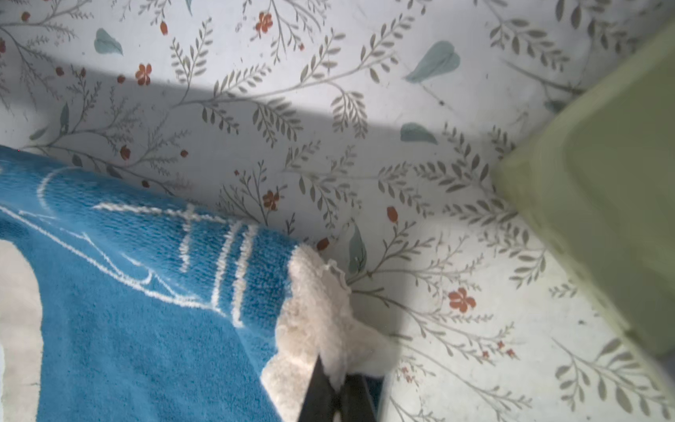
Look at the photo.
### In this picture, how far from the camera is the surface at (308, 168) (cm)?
18.1 cm, roughly.

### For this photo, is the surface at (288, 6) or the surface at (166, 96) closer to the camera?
Should be the surface at (288, 6).

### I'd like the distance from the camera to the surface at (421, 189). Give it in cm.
It's about 16.3 cm away.

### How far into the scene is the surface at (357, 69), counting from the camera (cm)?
Looks like 16.9 cm.

